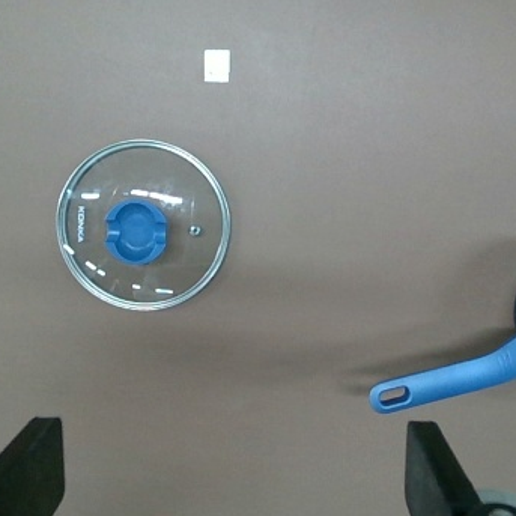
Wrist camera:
<question>Where should a robot be, left or right of the handle, to pull it away from the side edge of the picture it's nearest?</question>
<answer>left</answer>
<question>Packing a shelf left to right in the order shown in the photo, does the handle go in after or before the blue knob?</question>
<answer>after</answer>
<question>To blur out the blue knob for privacy, which half of the image can stay sharp, right or left?</question>
<answer>right</answer>
